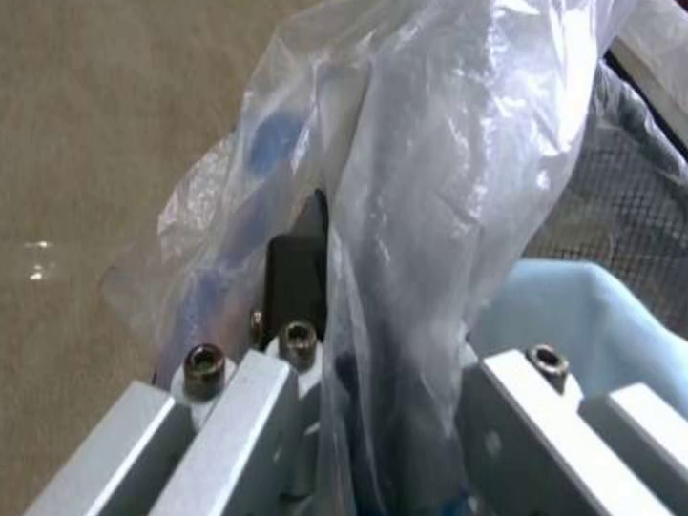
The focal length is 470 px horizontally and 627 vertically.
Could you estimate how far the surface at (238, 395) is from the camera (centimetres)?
7.9 cm.
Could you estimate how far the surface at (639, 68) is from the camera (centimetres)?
185.5 cm.
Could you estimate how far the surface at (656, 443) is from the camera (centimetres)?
7.6 cm.
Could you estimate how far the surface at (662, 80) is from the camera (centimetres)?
180.9 cm.
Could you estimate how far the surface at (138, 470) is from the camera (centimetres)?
7.1 cm.
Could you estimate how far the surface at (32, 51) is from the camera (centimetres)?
66.5 cm.
